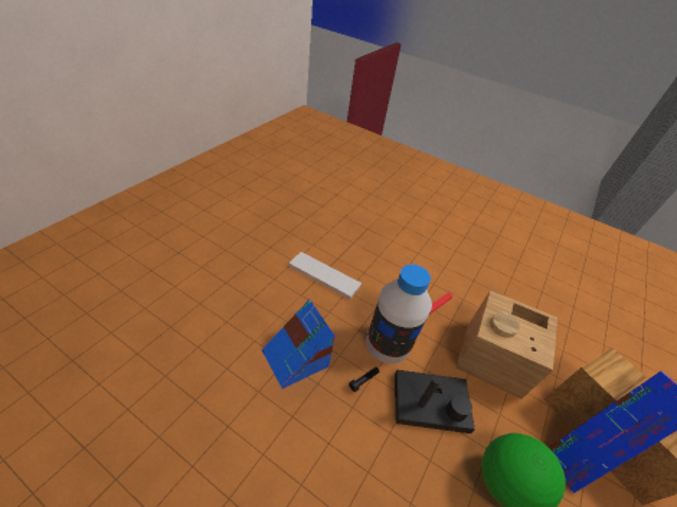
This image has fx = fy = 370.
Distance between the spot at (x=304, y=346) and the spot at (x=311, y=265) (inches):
6.1
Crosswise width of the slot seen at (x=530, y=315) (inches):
0.8
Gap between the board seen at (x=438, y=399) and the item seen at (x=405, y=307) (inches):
0.5
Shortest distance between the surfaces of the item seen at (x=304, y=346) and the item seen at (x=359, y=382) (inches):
1.2
